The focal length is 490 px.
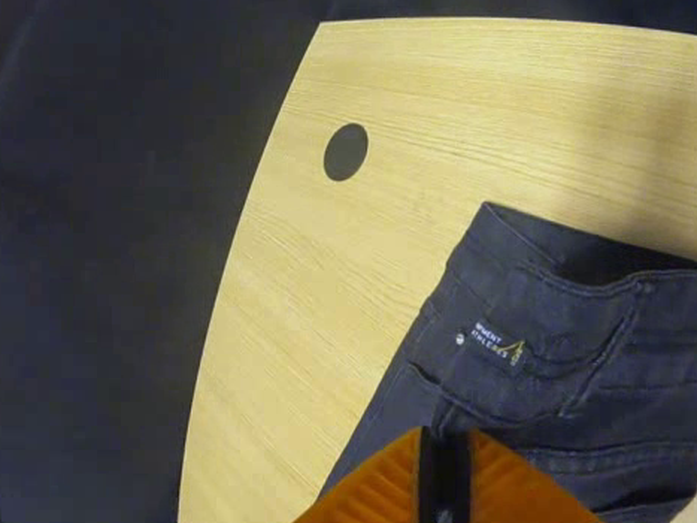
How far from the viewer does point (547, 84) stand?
0.290 meters

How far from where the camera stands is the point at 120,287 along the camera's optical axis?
44.2 centimetres

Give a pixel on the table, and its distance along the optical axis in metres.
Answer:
[521, 117], 0.303 metres

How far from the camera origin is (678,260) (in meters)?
0.213

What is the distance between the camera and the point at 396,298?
356 mm

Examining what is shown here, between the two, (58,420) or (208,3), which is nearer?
(208,3)

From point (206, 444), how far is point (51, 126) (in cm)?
44.1

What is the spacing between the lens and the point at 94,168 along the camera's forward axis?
37.4 cm

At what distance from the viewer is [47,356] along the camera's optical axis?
412 millimetres

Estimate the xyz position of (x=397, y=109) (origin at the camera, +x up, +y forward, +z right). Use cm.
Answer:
(14.5, 39.0, 3.9)

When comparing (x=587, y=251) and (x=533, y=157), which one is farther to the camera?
(x=533, y=157)

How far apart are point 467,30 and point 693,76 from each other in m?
0.198

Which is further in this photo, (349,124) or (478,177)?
(349,124)

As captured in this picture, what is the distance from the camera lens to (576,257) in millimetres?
255

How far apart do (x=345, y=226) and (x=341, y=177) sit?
2.11 inches

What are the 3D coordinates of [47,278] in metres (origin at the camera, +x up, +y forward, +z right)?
(-0.022, 0.385, -0.283)

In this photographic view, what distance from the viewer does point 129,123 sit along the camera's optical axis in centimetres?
37.6

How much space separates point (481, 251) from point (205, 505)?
554 millimetres
